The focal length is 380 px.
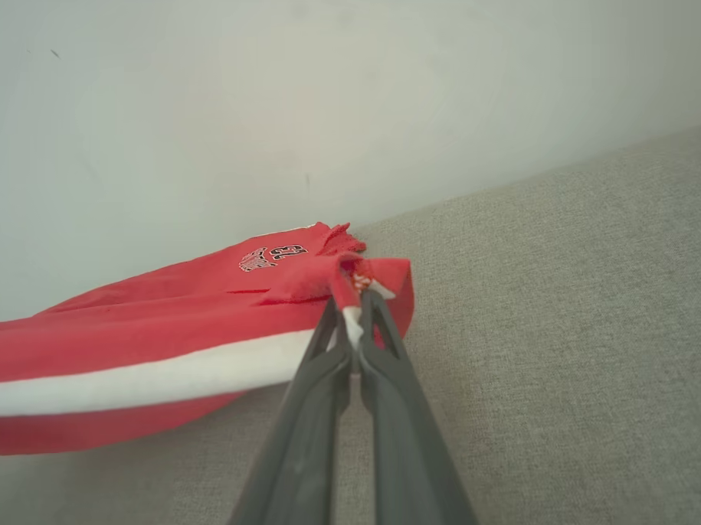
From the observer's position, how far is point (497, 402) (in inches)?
6.64

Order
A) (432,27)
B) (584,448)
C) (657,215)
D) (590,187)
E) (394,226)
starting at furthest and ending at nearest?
(432,27), (394,226), (590,187), (657,215), (584,448)

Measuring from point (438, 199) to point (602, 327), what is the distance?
1.047ft

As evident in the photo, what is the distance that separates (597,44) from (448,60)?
0.139m

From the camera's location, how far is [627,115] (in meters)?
0.382

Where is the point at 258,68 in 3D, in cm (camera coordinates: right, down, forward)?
(-9.5, -20.3, 41.3)

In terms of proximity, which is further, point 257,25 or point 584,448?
point 257,25

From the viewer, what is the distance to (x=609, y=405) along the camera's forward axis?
0.148 metres

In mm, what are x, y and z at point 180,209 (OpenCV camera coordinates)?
(-235, -73, 539)

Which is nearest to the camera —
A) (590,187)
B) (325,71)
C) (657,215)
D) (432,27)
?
(657,215)

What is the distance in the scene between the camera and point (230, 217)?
53.6cm

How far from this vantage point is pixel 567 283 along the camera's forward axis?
0.204m

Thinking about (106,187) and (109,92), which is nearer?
(109,92)

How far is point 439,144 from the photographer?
1.420ft

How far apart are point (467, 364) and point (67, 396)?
0.611 feet

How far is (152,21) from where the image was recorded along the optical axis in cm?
40.0

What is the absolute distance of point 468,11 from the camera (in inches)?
13.98

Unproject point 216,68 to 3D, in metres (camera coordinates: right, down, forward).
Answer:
(-0.141, -0.205, 0.419)

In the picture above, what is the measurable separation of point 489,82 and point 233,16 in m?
0.262

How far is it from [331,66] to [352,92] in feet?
0.107

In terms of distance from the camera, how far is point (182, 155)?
0.488 meters

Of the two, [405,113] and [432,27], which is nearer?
[432,27]

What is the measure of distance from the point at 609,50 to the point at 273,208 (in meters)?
0.407
